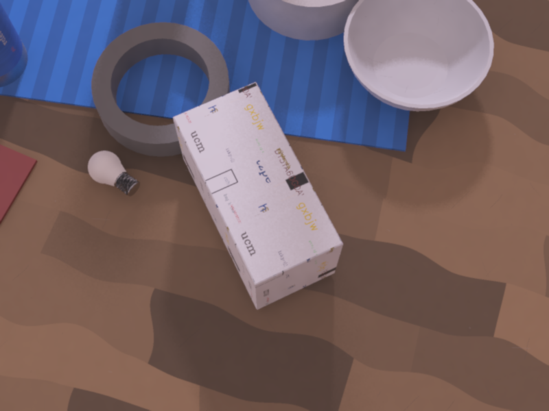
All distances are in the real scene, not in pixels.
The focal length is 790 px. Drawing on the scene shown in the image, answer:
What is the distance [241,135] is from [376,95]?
11.8 cm

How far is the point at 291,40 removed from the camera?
2.141 feet

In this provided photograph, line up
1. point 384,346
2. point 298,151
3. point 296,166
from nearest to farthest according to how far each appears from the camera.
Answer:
point 296,166
point 384,346
point 298,151

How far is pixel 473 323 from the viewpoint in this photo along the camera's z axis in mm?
576

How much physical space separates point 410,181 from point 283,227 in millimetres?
141

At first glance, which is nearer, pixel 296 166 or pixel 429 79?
pixel 296 166

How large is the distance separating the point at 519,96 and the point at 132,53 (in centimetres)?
31.2

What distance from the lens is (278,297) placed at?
57.2 cm

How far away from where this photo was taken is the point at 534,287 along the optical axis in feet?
1.922

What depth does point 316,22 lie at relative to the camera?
629 millimetres

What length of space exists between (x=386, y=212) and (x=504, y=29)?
194mm

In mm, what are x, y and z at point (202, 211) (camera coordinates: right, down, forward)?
(-55, 4, 604)

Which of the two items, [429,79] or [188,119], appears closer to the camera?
[188,119]

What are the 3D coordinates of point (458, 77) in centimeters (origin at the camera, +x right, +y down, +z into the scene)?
(14.6, -10.2, 62.9)

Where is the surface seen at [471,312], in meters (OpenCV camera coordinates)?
(0.144, 0.078, 0.579)

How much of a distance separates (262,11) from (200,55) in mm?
67

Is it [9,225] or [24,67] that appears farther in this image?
[24,67]

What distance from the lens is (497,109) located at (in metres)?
0.635

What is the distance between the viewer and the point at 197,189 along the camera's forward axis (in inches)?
24.02

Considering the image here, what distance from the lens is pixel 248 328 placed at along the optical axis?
1.883 feet

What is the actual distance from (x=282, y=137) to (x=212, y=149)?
0.048 m

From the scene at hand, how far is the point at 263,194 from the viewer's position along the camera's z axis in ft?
1.727

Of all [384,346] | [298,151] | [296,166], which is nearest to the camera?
[296,166]
